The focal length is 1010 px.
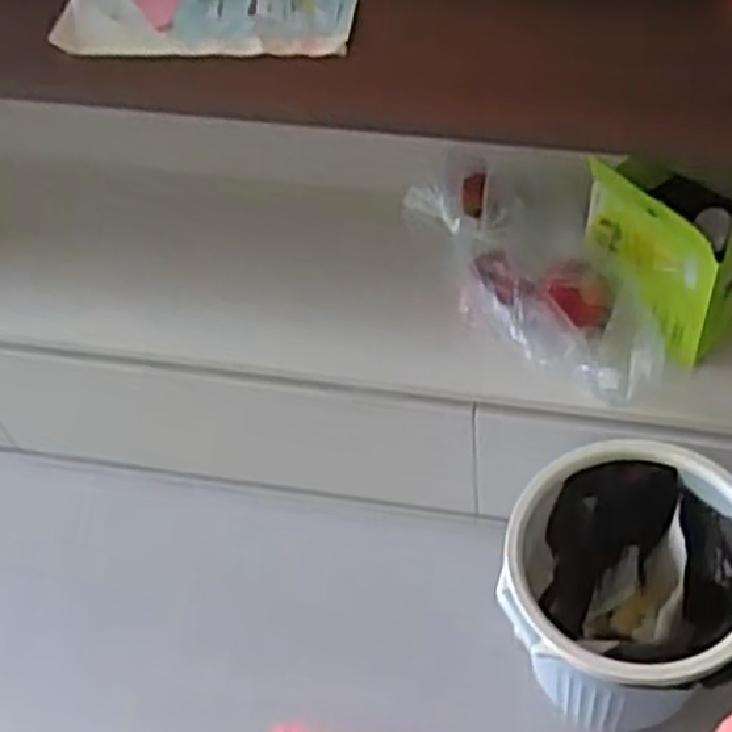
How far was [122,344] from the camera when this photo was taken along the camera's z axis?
1186 mm

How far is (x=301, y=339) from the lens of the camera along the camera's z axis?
1.121m

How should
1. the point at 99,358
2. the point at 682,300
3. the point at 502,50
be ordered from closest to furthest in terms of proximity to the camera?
the point at 502,50 < the point at 682,300 < the point at 99,358

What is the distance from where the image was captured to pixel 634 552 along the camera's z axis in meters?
1.163

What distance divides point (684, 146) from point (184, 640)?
93.1 centimetres

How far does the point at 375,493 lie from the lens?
1319 mm

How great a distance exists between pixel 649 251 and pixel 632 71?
22.2 cm

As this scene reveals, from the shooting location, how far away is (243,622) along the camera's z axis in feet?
4.619

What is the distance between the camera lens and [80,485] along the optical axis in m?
1.397

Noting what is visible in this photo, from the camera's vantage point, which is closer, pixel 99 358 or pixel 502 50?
pixel 502 50

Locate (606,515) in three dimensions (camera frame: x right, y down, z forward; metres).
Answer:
(0.263, 0.164, 1.078)

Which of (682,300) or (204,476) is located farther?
(204,476)

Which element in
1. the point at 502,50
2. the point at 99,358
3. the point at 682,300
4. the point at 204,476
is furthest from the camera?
the point at 204,476

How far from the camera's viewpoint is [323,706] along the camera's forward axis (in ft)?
4.617

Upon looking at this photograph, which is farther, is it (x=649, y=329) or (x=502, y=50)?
(x=649, y=329)

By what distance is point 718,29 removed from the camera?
88.8cm

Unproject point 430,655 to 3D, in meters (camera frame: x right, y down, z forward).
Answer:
(0.094, 0.422, 1.438)

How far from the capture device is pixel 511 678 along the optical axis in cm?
143.5

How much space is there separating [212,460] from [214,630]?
0.808 feet

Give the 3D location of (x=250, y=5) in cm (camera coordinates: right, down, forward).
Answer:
(-9.8, -31.2, 94.8)

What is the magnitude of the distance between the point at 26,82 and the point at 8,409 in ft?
1.915

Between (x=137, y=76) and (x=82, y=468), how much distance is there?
64.7 centimetres

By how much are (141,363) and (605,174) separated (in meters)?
0.567
